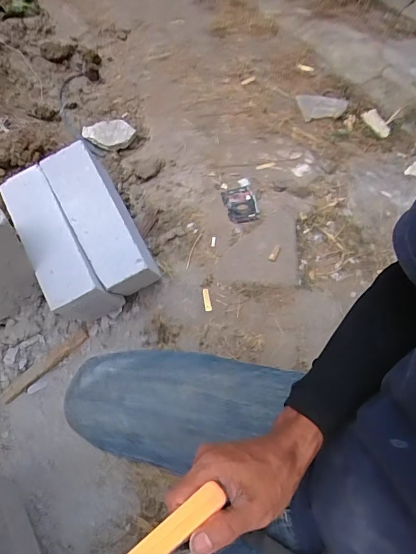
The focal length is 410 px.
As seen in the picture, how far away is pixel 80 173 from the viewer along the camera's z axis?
795mm

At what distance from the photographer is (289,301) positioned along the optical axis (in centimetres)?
94.4

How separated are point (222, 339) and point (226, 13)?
104.3 centimetres

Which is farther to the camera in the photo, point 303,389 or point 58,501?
point 58,501

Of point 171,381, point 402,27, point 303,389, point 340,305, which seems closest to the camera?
point 303,389

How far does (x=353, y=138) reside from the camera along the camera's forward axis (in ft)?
3.820

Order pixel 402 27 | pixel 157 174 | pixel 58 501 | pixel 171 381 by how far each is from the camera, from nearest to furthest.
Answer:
pixel 171 381 → pixel 58 501 → pixel 157 174 → pixel 402 27

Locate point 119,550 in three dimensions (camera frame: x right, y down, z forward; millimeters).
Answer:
(-157, 485, 699)

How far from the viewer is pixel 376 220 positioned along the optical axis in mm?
1037

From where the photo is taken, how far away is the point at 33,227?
78.1 cm

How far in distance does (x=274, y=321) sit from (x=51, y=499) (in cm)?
57.6

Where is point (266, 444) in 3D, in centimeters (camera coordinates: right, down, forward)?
(5.3, 15.3, 36.8)

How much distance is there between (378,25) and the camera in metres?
1.237

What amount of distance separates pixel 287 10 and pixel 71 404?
1.323 metres

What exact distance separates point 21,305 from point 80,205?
0.235 metres

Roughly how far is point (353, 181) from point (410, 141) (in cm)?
19.5

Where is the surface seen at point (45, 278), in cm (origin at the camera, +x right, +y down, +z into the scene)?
(-30.0, 0.3, 75.4)

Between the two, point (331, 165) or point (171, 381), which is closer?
point (171, 381)

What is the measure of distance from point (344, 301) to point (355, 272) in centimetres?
8.9

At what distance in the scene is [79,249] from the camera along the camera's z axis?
77.7cm

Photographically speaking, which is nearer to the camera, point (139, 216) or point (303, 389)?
point (303, 389)

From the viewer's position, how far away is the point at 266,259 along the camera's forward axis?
985 mm

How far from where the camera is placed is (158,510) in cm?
73.3
